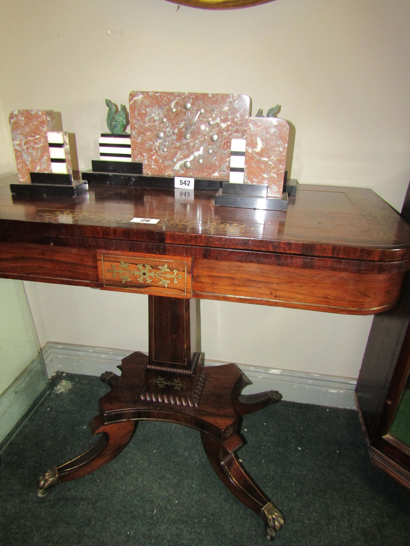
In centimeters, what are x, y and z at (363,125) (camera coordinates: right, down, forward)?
(54, -50, 122)

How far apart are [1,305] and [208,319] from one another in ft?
2.78

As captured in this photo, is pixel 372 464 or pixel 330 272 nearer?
pixel 330 272

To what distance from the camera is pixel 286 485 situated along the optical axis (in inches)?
50.1

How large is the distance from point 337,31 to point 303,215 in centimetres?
65

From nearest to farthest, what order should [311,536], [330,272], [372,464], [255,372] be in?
[330,272] < [311,536] < [372,464] < [255,372]

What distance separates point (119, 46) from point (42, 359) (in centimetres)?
134

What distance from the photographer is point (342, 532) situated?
1.13 m

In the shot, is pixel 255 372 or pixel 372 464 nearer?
pixel 372 464

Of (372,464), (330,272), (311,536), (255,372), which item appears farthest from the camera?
(255,372)

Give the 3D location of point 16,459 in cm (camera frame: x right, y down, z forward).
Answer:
(-70, 69, 134)

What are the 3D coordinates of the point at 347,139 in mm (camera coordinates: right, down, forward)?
(493, -462, 1243)

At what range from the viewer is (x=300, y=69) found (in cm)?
119

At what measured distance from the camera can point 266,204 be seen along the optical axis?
1003 millimetres

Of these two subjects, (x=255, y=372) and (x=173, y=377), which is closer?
(x=173, y=377)

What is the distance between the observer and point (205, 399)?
125 centimetres

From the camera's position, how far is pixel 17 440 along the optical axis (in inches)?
55.7

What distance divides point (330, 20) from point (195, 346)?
1.18m

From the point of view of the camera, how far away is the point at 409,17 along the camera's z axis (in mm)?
1091

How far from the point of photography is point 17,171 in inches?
58.1

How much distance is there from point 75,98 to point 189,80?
0.43 meters

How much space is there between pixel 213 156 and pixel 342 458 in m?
1.21

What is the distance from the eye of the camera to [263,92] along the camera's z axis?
1.22 m
